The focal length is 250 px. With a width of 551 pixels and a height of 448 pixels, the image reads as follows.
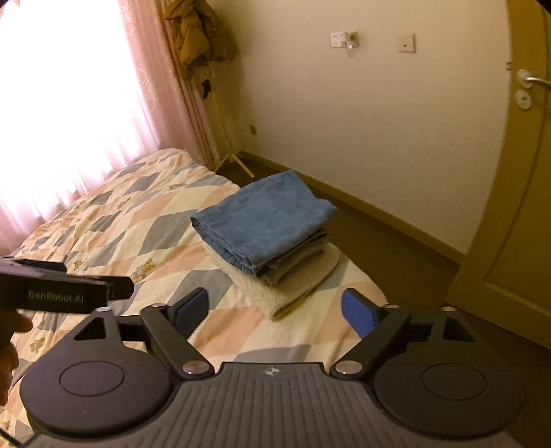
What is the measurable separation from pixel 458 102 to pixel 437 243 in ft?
2.621

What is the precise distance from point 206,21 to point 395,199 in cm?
179.7

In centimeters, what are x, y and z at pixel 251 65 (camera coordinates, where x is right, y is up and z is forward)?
(-16.1, 125.8, 165.7)

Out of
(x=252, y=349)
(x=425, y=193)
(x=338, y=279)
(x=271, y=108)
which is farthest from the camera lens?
(x=271, y=108)

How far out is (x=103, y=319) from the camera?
0.072m

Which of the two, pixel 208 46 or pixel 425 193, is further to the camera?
pixel 208 46

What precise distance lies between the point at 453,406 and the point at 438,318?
0.147ft

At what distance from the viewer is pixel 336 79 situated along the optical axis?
4.015ft

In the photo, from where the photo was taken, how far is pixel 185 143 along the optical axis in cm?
203.6

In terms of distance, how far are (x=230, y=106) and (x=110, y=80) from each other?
1.102 m

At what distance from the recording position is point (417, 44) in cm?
76.0

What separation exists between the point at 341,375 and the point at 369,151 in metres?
1.501

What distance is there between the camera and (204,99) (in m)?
1.905

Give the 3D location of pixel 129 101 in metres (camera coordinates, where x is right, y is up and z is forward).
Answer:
(-1.118, 1.013, 1.592)

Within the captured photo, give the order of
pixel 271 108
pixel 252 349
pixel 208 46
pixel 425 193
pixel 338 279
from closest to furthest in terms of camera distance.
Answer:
pixel 252 349 < pixel 338 279 < pixel 425 193 < pixel 208 46 < pixel 271 108

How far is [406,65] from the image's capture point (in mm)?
872

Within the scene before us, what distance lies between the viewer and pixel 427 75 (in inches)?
32.41

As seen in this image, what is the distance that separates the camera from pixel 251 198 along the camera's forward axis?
0.588 meters

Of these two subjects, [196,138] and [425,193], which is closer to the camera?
[425,193]

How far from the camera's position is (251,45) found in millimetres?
1515

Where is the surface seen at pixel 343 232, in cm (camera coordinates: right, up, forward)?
(44.1, -0.8, 155.3)

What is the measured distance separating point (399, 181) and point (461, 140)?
469mm

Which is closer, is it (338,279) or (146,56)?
(338,279)
